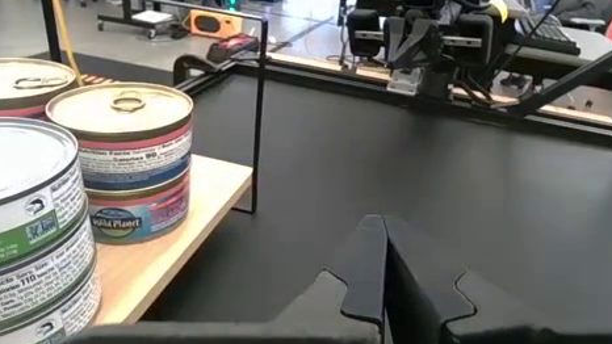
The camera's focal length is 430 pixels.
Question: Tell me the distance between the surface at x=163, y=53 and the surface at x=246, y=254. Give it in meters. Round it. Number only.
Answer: 3.75

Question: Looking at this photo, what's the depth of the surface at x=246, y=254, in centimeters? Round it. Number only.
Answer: 36

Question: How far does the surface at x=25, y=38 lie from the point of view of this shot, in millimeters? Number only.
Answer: 3692

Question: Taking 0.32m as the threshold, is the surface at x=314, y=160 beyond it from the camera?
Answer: yes

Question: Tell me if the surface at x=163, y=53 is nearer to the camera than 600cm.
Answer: yes

